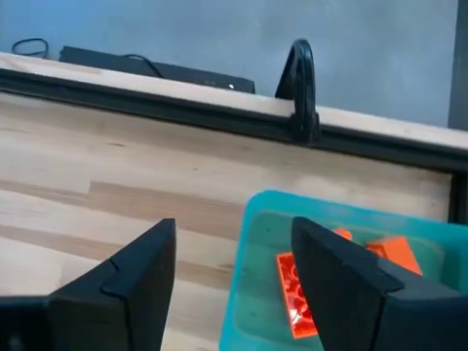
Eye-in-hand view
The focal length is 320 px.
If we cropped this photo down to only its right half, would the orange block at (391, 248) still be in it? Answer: yes
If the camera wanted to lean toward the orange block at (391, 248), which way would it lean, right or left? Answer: right
